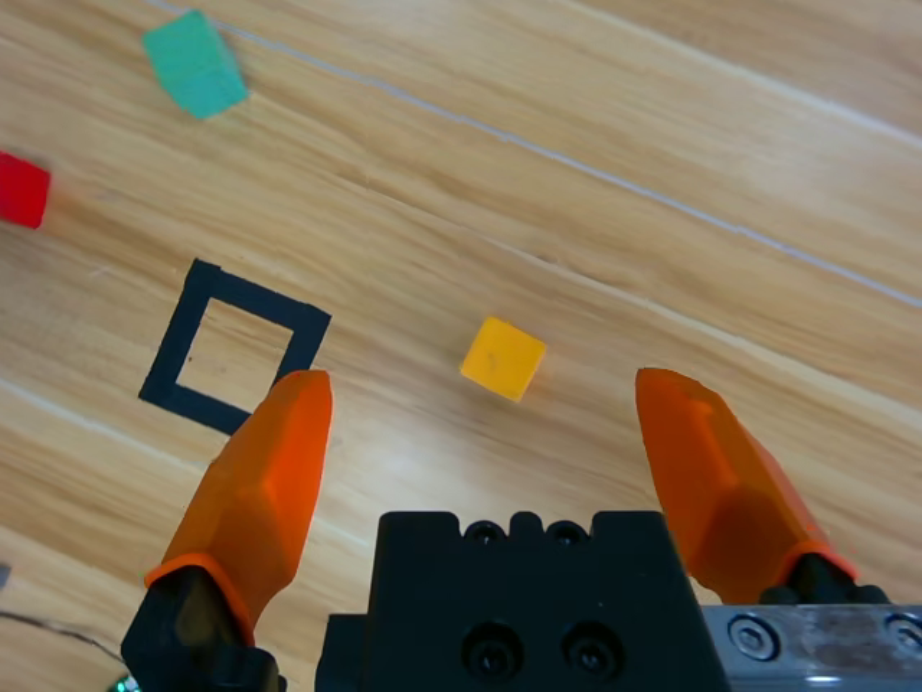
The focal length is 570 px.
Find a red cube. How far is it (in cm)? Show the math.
Position in the image: (23, 180)
Edge pixels: (25, 162), (25, 225)
Apparent size = 225 - 162 = 63 px
True size ~ 4.1 cm
Distance = focal length * true size / apparent size = 570 * 4.1 / 63 = 37.1 cm
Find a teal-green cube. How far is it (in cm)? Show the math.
Position in the image: (196, 68)
Edge pixels: (160, 84), (228, 49)
Apparent size = sqrt((228 - 160)**2 + (84 - 49)**2) = 76 px
True size ~ 4.7 cm
Distance = focal length * true size / apparent size = 570 * 4.7 / 76 = 35.2 cm
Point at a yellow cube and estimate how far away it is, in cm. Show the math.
Position in the image: (504, 356)
Edge pixels: (473, 343), (533, 374)
Apparent size = sqrt((533 - 473)**2 + (374 - 343)**2) = 68 px
True size ~ 4.0 cm
Distance = focal length * true size / apparent size = 570 * 4.0 / 68 = 33.5 cm
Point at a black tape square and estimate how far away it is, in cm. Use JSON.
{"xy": [206, 284], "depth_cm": 38.2}
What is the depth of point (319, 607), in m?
0.377
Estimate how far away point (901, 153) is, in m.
0.368
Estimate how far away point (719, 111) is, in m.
0.371
